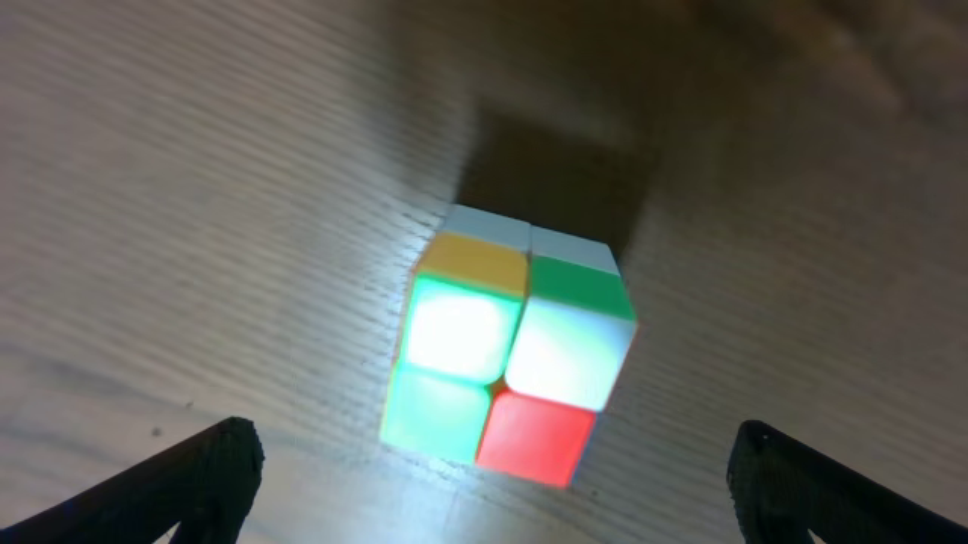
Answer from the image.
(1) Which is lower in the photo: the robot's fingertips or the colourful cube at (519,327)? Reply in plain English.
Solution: In the photo, the robot's fingertips appear lower than the colourful cube at (519,327).
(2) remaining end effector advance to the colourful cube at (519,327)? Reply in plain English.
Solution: Around 1.9 cm to go.
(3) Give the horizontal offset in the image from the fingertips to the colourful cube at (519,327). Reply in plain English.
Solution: Maybe 0.8 cm to the right.
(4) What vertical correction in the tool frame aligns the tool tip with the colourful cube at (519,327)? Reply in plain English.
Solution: Jog 1.5 cm up.
